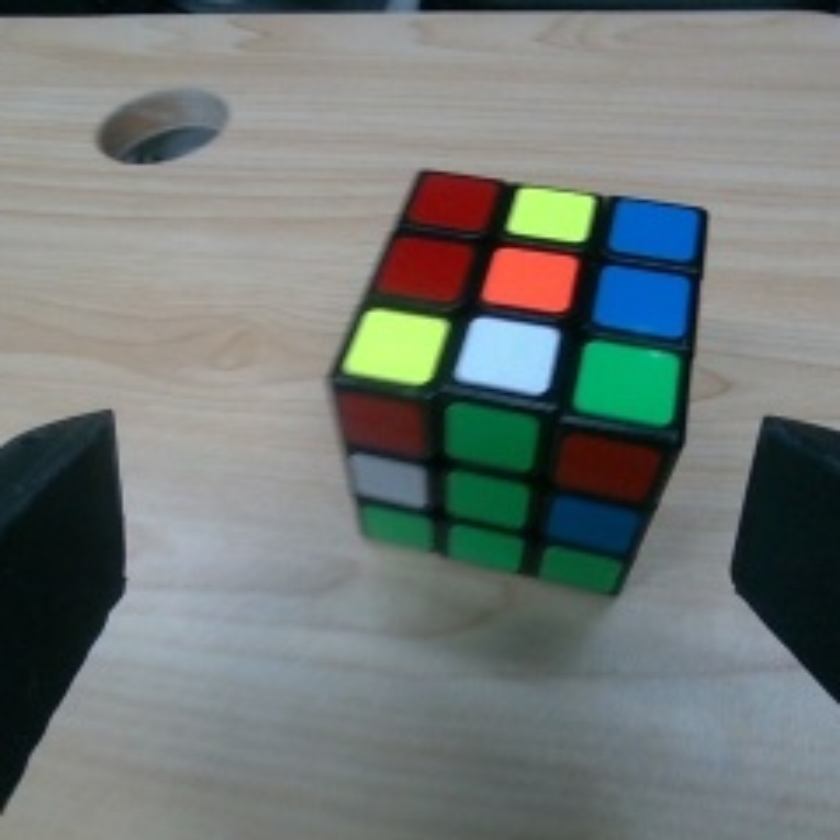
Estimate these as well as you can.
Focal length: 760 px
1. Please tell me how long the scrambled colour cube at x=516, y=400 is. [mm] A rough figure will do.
75 millimetres
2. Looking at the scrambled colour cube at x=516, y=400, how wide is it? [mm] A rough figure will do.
53 millimetres
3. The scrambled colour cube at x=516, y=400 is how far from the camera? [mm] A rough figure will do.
115 millimetres
